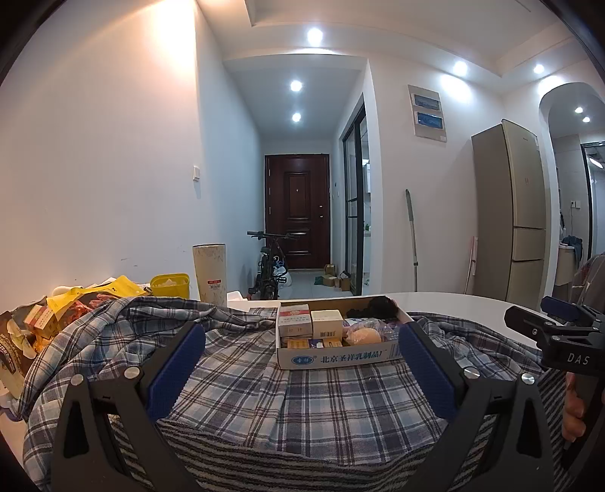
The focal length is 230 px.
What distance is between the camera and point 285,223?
168.82 inches

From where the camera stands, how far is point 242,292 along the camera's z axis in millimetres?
2525

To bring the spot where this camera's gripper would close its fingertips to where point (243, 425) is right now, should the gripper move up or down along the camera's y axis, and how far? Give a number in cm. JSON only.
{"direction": "down", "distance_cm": 15.2}

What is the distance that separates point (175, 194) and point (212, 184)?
56.9 cm

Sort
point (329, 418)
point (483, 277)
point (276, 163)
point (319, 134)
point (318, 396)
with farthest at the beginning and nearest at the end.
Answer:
point (276, 163) → point (319, 134) → point (483, 277) → point (318, 396) → point (329, 418)

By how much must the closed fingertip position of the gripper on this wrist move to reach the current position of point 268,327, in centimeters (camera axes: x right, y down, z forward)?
(-7.0, 11.5, 33.1)

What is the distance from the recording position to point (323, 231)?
4.326 m

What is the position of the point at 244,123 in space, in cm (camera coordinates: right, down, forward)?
(-69.8, -158.6, 241.0)

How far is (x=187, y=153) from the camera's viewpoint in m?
1.172

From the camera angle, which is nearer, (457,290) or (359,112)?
(457,290)

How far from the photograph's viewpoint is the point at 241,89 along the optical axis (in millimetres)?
2050

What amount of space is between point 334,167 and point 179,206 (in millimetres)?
3195

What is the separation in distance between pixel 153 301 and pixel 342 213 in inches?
131.33

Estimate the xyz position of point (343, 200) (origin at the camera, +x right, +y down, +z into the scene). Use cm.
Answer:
(61.8, -82.5, 341.4)

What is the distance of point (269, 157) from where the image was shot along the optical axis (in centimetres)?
410.4

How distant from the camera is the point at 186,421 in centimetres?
19.1

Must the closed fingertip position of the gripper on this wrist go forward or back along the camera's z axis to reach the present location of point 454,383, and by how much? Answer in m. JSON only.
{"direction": "back", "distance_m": 0.070}

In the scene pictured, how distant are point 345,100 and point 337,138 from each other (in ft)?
3.377

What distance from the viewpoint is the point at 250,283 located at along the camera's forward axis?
302.4 centimetres

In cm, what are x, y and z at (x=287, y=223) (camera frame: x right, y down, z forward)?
(-27.2, -58.5, 428.9)

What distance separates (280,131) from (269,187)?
1083 mm

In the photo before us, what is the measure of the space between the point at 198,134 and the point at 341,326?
1485 millimetres

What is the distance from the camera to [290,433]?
0.633ft

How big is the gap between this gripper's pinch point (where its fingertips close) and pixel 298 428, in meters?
0.169

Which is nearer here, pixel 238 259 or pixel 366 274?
pixel 238 259

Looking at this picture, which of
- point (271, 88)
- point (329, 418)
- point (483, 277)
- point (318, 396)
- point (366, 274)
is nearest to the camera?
point (329, 418)
